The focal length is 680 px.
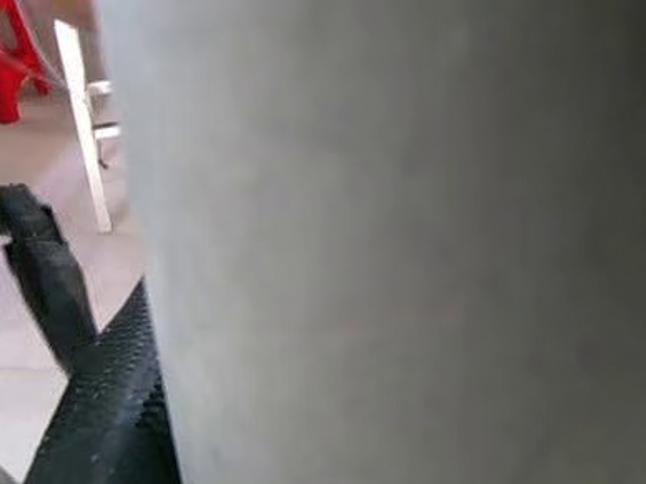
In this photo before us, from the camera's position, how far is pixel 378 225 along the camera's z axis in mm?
44

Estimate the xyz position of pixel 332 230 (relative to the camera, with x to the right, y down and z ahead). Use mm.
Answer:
(1, -1, 45)

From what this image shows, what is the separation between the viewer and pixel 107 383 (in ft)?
0.207

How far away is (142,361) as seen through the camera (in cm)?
6.5

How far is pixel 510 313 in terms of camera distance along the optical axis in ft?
0.151

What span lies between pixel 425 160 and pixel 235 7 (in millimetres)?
15

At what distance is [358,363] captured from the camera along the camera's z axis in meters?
0.049

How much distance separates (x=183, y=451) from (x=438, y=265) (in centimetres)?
3.1

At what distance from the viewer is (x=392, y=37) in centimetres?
3.8

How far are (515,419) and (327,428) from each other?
14 millimetres

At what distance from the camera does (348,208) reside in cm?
4.4

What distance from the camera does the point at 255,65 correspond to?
0.041 m

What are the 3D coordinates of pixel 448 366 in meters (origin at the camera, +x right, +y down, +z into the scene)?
(0.009, 0.009, 0.049)

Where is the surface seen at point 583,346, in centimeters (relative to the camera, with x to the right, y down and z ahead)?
(1.8, 0.7, 4.7)

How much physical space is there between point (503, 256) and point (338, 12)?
0.062 feet

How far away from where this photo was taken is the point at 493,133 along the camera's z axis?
0.040m

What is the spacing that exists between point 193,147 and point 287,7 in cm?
1.2
